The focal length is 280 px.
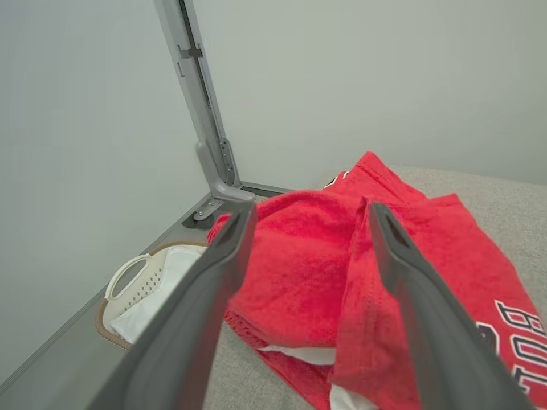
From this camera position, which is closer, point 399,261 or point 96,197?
point 399,261

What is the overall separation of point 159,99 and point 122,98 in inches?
3.88

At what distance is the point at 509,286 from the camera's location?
0.126 metres

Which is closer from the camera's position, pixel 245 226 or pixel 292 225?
pixel 245 226

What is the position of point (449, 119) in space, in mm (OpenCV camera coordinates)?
(377, -183, 547)

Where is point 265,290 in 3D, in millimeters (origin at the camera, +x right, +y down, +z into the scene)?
(-5, 52, 171)

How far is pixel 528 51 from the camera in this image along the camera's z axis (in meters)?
0.419

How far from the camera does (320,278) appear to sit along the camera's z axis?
161 millimetres

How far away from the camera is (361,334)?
0.129m

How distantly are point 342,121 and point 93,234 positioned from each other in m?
0.628

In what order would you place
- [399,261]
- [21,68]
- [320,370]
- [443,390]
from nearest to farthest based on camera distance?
[443,390], [399,261], [320,370], [21,68]

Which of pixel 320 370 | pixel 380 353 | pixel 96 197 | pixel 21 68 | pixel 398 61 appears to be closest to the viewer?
pixel 380 353

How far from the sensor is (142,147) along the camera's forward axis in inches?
27.51

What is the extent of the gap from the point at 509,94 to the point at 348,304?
59.3 centimetres

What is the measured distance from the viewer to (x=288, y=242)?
18.1 cm

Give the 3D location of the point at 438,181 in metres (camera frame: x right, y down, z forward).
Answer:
(0.221, -0.031, 0.347)

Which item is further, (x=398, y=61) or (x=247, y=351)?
(x=398, y=61)

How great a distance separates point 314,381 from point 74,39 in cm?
66.2

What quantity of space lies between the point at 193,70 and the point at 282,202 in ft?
2.279

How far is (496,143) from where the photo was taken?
0.527 meters

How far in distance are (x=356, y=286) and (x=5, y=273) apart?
2.102ft

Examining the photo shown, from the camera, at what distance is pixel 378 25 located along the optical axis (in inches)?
20.20

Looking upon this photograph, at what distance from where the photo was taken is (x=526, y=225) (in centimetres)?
25.7
